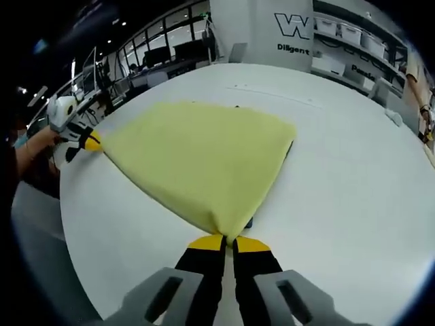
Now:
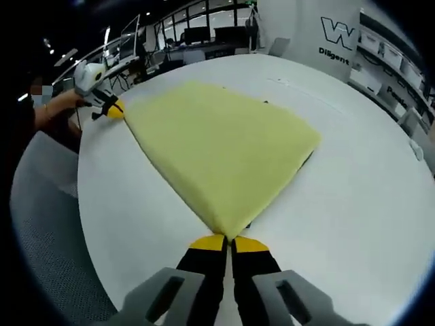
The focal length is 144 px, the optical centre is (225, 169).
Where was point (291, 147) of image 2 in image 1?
[257, 156]
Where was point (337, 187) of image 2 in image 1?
[318, 187]
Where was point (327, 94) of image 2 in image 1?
[292, 88]
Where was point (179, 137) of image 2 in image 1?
[142, 171]
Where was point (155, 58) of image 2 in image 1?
[121, 86]
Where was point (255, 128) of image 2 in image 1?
[216, 145]
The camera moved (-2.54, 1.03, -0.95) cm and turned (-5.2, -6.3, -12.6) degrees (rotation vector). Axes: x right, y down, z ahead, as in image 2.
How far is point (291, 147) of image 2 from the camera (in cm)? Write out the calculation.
In image 1: (257, 156)
Lens distortion: too large to triangulate
Estimated depth: about 17.0 cm
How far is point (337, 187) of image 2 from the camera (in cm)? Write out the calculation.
In image 1: (318, 187)
Lens distortion: too large to triangulate
Estimated depth: about 14.4 cm
